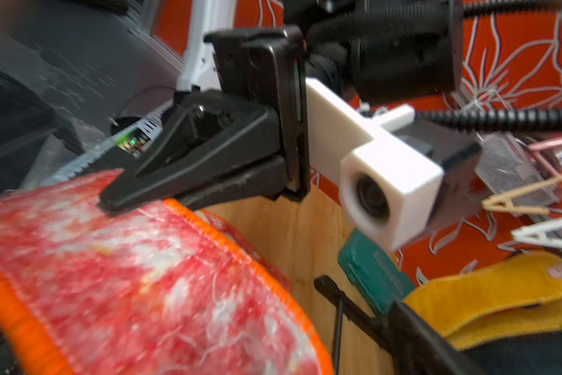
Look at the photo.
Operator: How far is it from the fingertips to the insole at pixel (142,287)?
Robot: Around 0.058 meters
